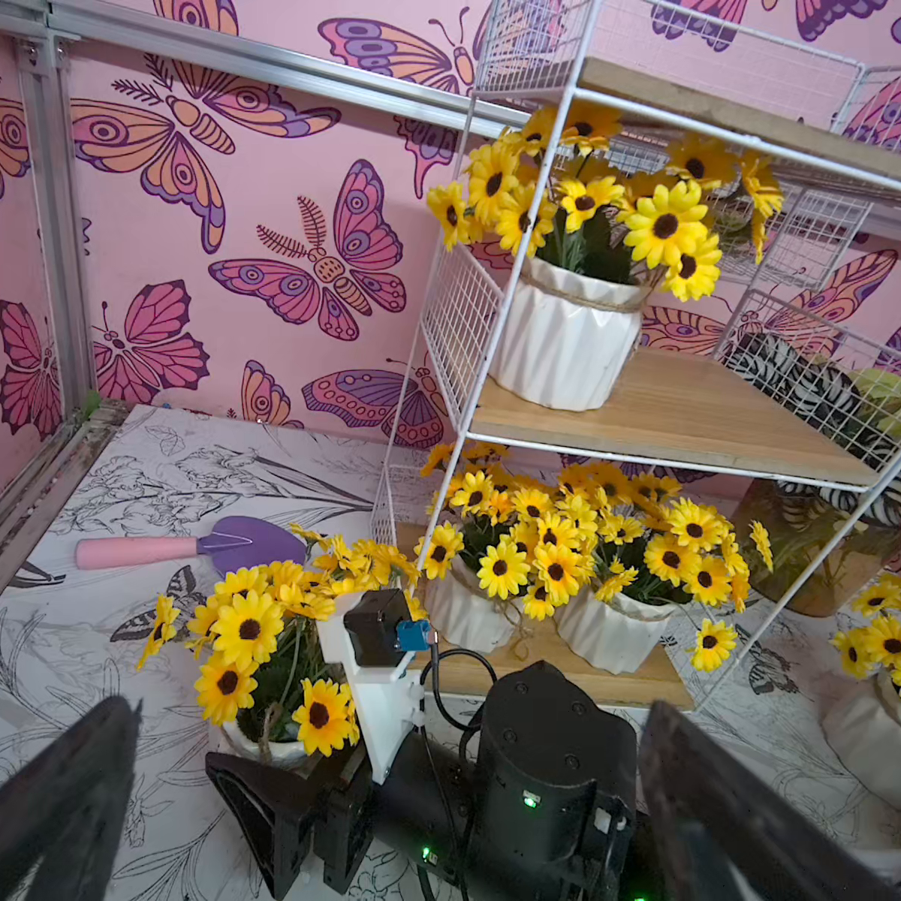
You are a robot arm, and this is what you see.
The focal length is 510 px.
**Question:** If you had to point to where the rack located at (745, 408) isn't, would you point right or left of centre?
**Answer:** Left

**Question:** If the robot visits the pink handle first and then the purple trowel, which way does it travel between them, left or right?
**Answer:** Right

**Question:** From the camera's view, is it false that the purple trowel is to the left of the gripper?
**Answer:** No

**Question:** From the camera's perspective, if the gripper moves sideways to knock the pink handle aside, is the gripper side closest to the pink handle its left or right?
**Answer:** Left

